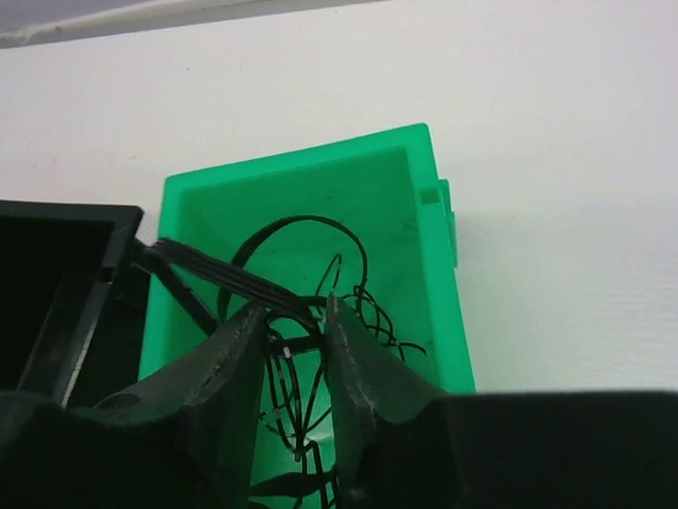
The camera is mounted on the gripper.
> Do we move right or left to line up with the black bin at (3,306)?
Left
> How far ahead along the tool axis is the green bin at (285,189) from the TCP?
Roughly 0.077 m
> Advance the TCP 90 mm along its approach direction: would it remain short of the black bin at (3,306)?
No
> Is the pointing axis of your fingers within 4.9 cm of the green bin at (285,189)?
Yes
